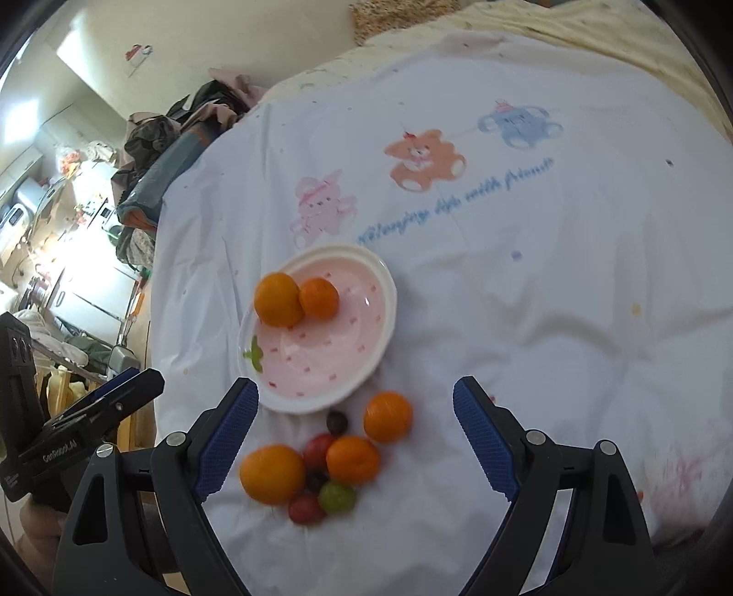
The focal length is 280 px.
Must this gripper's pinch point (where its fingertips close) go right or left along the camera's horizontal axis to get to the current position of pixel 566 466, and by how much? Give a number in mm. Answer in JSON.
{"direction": "right", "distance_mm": 62}

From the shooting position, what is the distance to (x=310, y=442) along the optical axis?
230 millimetres

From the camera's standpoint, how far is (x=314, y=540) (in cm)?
17.9

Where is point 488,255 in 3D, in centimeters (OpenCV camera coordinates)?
(12.7, -4.7, 24.6)

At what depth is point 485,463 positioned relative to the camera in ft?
0.255

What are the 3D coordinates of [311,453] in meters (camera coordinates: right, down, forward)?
(-0.038, 0.131, 0.222)

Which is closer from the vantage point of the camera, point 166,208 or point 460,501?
point 460,501

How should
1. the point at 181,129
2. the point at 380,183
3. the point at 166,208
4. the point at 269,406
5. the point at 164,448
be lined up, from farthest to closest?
the point at 181,129
the point at 166,208
the point at 380,183
the point at 269,406
the point at 164,448

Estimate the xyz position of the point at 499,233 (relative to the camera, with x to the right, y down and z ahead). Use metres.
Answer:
(0.144, -0.071, 0.250)

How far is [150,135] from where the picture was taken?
0.593 m

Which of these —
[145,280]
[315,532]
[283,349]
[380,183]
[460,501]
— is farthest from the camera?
[145,280]

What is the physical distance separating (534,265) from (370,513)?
255 mm

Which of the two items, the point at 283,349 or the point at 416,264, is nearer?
the point at 416,264

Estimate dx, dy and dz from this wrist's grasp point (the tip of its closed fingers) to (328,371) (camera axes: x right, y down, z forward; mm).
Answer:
(-28, 31, 150)

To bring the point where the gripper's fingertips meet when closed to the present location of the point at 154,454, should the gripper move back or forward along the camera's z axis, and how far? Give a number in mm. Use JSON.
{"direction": "back", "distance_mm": 71}

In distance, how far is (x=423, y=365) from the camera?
23.4cm

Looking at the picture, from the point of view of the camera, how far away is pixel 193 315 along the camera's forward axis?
0.400 m

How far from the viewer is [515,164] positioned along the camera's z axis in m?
0.271

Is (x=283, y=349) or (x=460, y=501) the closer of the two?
(x=460, y=501)

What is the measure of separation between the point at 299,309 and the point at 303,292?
0.070ft

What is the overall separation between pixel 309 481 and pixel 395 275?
21.7 centimetres

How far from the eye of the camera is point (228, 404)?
91 millimetres

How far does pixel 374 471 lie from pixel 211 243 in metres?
0.473

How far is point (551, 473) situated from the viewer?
52 millimetres

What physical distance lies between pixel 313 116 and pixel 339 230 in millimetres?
416

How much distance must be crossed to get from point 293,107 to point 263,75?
83.5 centimetres

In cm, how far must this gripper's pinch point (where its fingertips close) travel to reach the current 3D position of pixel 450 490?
12.6
